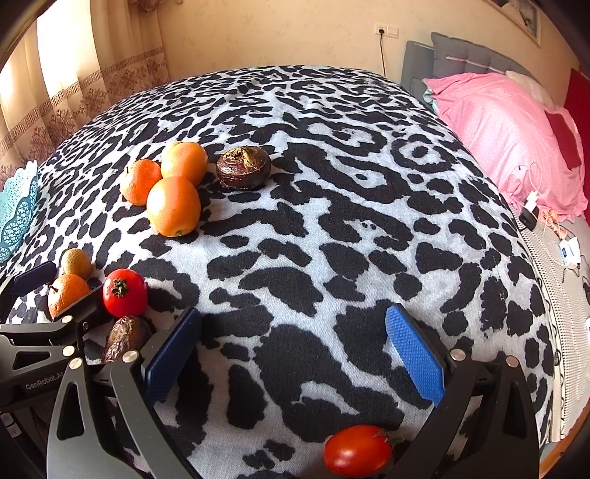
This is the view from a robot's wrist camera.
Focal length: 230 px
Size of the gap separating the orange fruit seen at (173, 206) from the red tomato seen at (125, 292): 1.2 in
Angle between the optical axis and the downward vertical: 34°
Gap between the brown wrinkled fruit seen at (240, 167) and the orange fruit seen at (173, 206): 0.9 in
